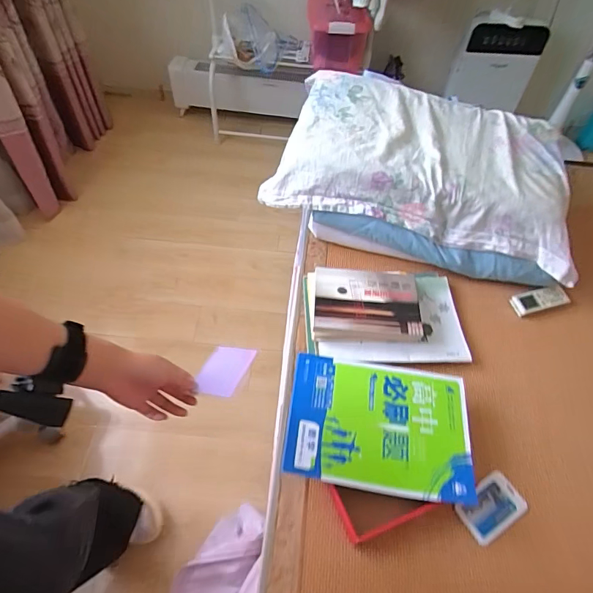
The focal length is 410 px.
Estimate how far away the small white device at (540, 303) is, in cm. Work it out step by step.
Edges: (512, 307), (566, 292)
Real size ≈ 12.3 cm
Size in pixels = √((566 − 512)² + (307 − 292)²) = 56 px
Distance = focal length × real size / size in pixels = 410 × 12.3 / 56 = 90.1 cm
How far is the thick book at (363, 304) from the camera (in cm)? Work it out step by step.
Edges: (311, 327), (431, 329)
Real size ≈ 24.6 cm
Size in pixels = √((431 − 311)² + (329 − 327)²) = 120 px
Distance = focal length × real size / size in pixels = 410 × 24.6 / 120 = 84.0 cm
